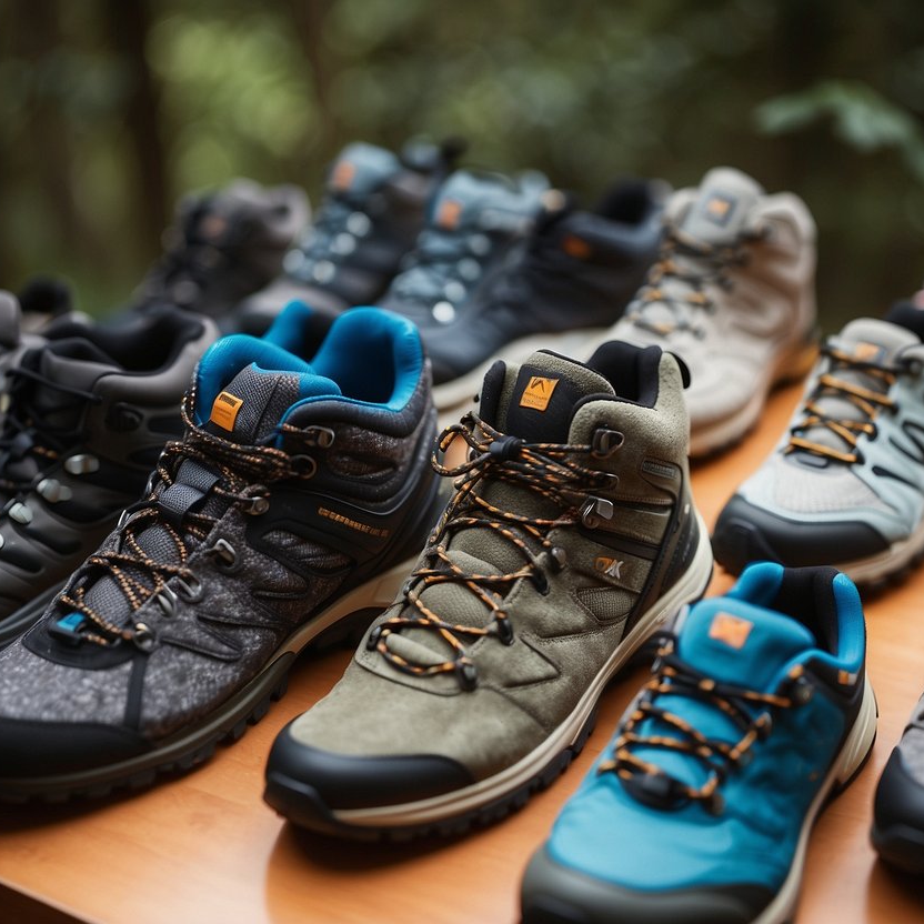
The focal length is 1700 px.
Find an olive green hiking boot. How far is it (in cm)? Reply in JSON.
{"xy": [512, 605], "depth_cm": 77.3}
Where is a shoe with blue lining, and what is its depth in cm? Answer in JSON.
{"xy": [216, 569], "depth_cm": 80.2}
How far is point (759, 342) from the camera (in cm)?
111.3
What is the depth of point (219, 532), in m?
0.802
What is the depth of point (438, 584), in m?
0.781
